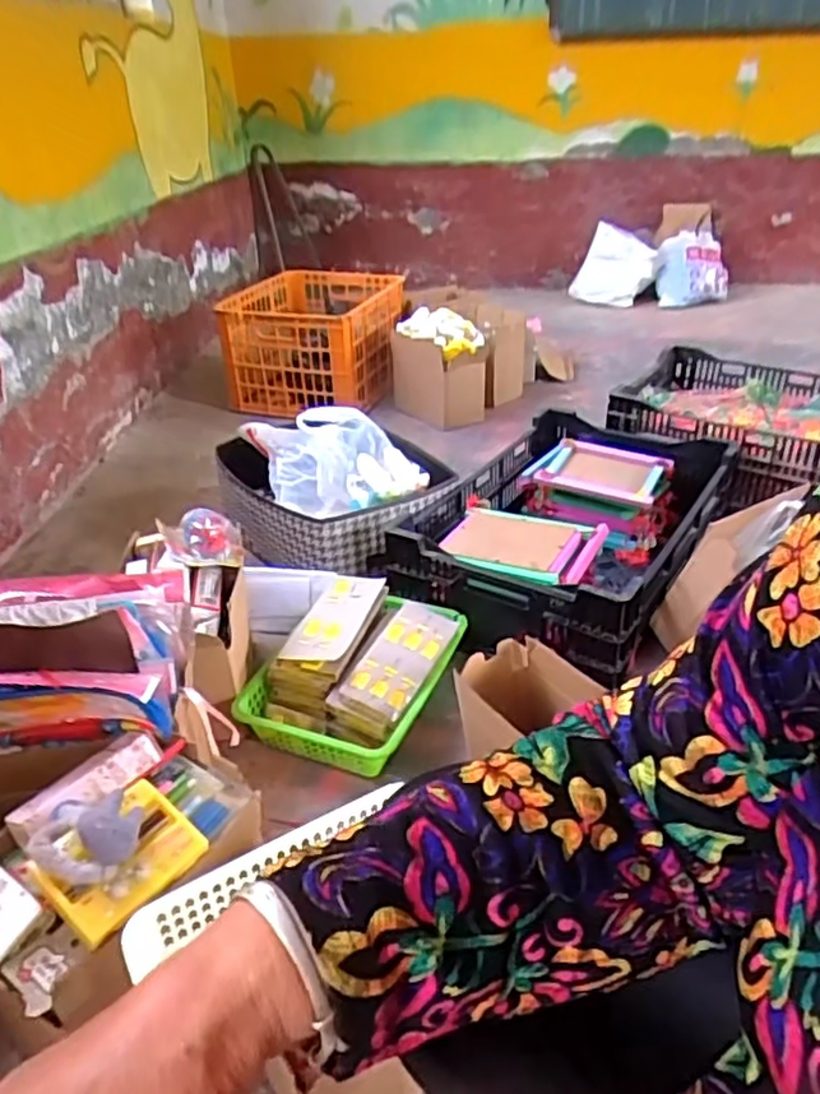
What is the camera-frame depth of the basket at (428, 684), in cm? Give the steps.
Edges: (399, 598), (300, 757)
Physical size parallel to the image plane ≈ 26.8 cm
Apparent size = sqrt((399 - 300)^2 + (757 - 598)^2) = 187 px
Focal length ≈ 760 px
Depth = focal length * physical size / apparent size = 760 * 26.8 / 187 = 108.9 cm
